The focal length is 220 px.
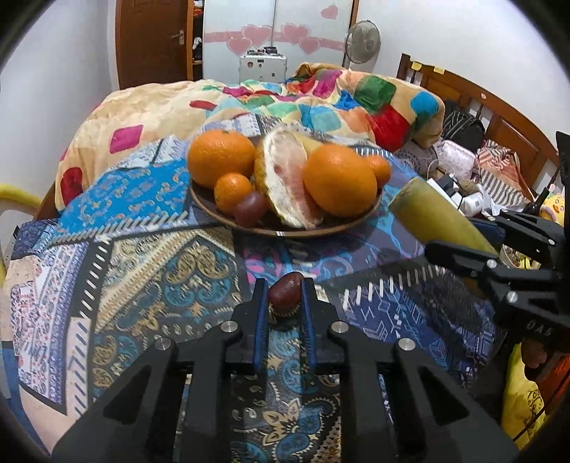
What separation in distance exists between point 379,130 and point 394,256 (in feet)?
1.713

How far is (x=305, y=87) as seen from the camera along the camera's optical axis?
891mm

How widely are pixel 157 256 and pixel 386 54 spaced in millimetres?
2079

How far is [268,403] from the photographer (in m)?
0.091

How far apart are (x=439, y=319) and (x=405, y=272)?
51mm

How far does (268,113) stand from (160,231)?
459mm

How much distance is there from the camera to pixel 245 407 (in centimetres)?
8.9

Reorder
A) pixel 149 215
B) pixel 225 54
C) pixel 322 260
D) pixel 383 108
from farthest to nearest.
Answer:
1. pixel 225 54
2. pixel 383 108
3. pixel 149 215
4. pixel 322 260

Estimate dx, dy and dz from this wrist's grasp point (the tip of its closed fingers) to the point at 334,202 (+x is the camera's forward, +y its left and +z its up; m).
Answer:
(0.025, -0.035, 0.054)

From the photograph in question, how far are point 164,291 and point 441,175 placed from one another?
40.02 inches

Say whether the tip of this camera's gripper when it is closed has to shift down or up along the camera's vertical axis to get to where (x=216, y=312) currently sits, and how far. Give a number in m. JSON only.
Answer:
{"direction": "down", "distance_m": 0.019}

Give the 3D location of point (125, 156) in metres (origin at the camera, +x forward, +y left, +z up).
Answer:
(0.374, 0.361, 0.164)

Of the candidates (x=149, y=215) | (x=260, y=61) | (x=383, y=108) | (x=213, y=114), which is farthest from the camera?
(x=260, y=61)

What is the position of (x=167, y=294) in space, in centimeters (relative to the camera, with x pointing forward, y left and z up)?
(13.5, 8.4, -4.6)

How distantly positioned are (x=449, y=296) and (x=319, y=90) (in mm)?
912

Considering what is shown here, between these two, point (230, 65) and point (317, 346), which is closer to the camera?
point (317, 346)

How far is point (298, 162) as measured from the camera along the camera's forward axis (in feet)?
0.616

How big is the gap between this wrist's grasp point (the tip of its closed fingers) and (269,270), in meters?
0.029

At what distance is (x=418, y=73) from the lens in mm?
1041

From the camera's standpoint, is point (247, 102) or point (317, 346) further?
point (247, 102)

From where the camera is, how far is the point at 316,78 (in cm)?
81.3

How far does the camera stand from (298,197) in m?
0.167

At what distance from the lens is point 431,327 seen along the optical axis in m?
0.123

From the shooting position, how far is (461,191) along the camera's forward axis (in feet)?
2.114

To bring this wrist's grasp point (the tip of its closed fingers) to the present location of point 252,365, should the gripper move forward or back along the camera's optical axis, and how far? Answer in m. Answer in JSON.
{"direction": "back", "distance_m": 0.065}

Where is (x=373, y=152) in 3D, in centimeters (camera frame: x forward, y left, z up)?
(30.5, -13.4, 12.0)
